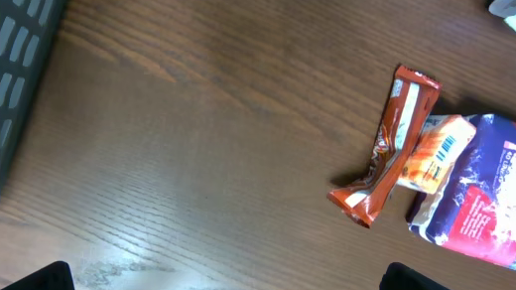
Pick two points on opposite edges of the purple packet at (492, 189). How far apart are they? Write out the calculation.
Actual size ~ 13.2 cm
Endpoints: (469, 256), (515, 123)
Apparent size = sqrt((515 - 469)**2 + (256 - 123)**2) = 141 px
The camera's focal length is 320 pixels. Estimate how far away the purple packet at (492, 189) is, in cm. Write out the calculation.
Depth = focal length * actual size / apparent size = 320 * 13.2 / 141 = 30.0 cm
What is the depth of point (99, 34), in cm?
31.7
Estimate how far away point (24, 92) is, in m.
0.30
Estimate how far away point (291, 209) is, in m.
0.35
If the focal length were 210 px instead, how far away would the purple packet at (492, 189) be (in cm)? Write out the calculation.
Depth = focal length * actual size / apparent size = 210 * 13.2 / 141 = 19.7 cm
